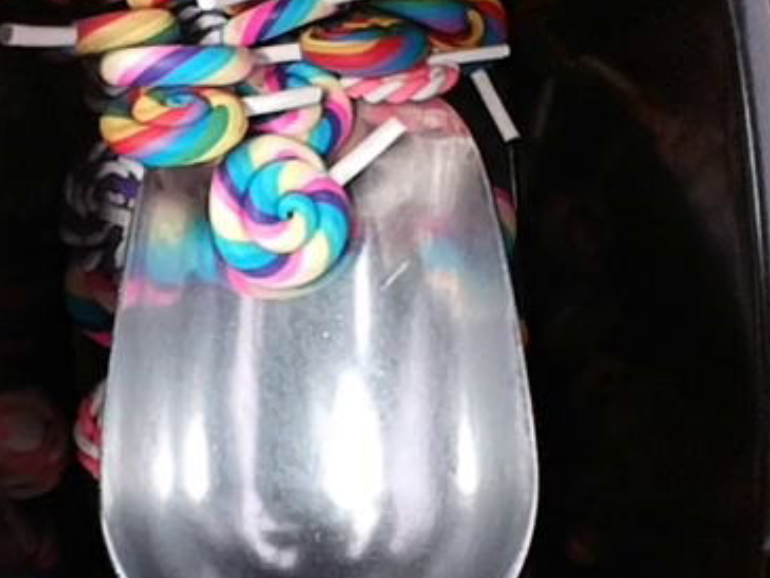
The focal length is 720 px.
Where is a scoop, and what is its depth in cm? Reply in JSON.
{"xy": [317, 488], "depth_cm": 10.2}
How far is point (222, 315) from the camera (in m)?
0.109
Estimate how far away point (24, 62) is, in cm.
11.3
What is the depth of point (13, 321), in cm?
10.9
